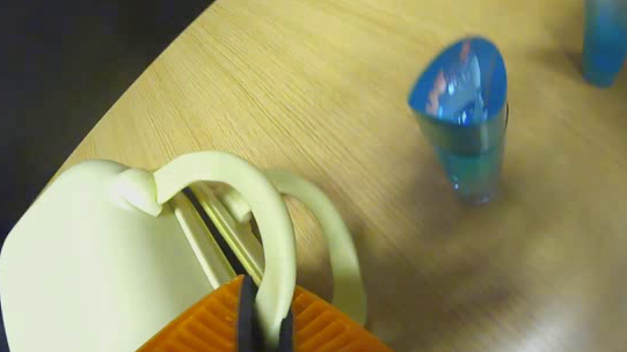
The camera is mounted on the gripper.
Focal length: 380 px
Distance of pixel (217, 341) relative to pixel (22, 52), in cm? about 46.1 centimetres
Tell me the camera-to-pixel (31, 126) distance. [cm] about 40.4 centimetres
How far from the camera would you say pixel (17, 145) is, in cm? about 40.8 centimetres
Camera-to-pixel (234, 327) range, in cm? about 10.4 centimetres
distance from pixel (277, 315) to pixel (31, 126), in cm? about 49.1 centimetres
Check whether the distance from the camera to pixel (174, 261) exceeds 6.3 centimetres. yes
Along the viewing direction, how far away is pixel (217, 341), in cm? about 9.6 centimetres
